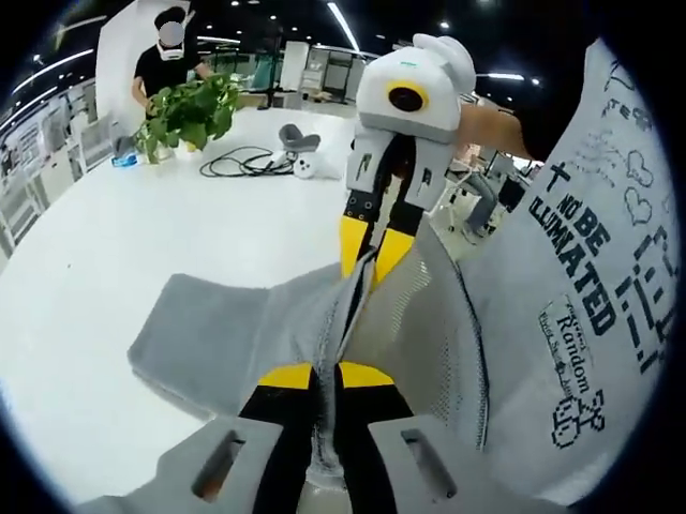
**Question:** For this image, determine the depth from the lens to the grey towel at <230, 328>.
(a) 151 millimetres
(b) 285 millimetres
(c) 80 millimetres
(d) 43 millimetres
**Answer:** (b) 285 millimetres

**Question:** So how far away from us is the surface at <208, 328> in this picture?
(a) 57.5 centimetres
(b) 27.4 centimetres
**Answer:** (b) 27.4 centimetres

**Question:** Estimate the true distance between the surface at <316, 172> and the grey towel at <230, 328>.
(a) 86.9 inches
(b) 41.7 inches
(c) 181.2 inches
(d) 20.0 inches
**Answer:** (d) 20.0 inches

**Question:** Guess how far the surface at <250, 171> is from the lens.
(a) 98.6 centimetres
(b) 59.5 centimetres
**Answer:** (b) 59.5 centimetres

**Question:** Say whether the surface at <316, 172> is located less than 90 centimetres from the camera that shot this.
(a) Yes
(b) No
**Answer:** (a) Yes

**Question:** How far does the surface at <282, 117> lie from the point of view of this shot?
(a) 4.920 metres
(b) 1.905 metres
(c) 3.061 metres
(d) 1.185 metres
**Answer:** (d) 1.185 metres

